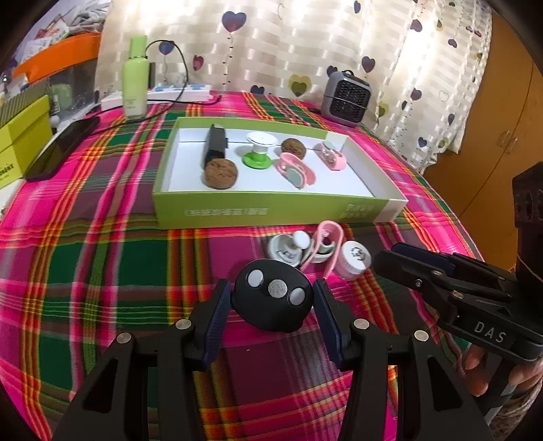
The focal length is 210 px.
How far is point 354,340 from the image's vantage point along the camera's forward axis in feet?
0.230

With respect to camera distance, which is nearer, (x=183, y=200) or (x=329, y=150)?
(x=183, y=200)

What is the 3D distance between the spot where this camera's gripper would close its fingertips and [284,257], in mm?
21

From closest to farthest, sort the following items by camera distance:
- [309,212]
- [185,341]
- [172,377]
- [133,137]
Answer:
[172,377] → [185,341] → [309,212] → [133,137]

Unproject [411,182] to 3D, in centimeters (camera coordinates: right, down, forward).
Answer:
(27.2, -9.4, 33.2)

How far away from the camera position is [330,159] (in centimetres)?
25.6

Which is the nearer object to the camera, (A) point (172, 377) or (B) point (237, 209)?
(A) point (172, 377)

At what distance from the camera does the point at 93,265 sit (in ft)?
0.354

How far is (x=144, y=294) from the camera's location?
0.358 feet

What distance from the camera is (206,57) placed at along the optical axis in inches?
15.25

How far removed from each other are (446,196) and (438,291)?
3.617 feet

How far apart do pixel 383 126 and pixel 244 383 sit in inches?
34.14

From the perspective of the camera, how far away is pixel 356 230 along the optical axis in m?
0.191

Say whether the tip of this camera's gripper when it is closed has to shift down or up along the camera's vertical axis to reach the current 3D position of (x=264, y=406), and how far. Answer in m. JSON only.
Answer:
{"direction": "down", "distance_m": 0.060}

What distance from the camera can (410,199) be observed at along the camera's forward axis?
276 mm

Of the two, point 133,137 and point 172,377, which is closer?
point 172,377

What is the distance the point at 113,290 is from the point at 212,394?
0.089m

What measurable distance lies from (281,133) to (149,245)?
0.693ft

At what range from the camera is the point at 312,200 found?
0.157 m

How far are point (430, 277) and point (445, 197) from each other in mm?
1088

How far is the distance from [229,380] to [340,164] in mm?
257

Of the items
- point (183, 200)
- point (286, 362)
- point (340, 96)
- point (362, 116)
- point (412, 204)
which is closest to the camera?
point (286, 362)

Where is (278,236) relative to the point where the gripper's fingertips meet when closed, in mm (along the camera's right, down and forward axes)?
(5, -31, 15)

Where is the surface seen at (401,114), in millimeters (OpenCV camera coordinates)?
(505, -453, 604)

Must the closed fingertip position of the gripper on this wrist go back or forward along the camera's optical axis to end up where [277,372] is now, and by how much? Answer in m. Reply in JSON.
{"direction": "back", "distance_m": 0.032}

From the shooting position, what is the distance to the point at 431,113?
60.9 centimetres

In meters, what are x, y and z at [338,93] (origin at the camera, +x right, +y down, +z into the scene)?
(0.155, -0.316, 0.389)
